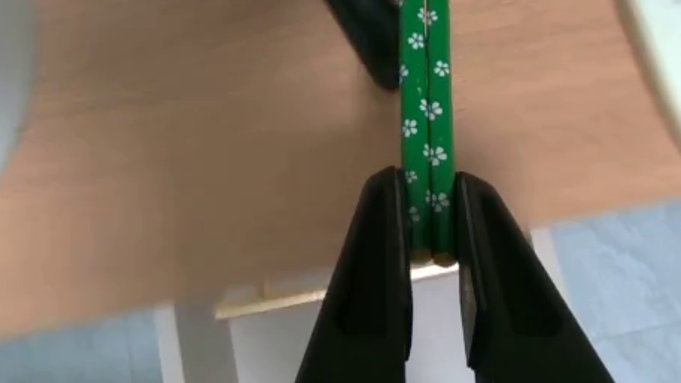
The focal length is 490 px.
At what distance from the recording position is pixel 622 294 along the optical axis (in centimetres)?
83.1

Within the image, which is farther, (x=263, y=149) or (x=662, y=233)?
(x=662, y=233)

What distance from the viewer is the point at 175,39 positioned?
0.179 meters

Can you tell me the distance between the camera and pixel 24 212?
0.169m

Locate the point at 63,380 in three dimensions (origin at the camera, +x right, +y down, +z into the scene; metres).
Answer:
(-0.477, 0.330, 0.891)

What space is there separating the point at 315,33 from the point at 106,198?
0.089 meters

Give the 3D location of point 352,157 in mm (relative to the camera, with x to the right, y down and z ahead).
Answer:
(5, -11, 163)

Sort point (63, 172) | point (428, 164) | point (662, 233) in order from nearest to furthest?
1. point (428, 164)
2. point (63, 172)
3. point (662, 233)

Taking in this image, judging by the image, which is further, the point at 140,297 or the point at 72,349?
the point at 72,349

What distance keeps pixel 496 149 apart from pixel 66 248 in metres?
0.143

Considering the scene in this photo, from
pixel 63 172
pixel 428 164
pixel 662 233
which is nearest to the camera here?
pixel 428 164

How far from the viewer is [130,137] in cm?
17.2

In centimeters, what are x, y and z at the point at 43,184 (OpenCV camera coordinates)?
(-9.7, -0.2, 17.1)

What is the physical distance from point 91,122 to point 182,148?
3.3 cm

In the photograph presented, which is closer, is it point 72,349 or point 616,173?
point 616,173

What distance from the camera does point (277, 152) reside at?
0.544ft

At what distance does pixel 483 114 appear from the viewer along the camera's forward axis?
0.161 meters

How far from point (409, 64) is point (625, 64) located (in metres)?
0.087

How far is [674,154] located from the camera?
0.154m

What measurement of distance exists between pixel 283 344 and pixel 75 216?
0.387 meters

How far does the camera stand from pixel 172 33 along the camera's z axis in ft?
0.588

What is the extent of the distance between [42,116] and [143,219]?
2.04 inches

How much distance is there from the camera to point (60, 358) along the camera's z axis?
895mm
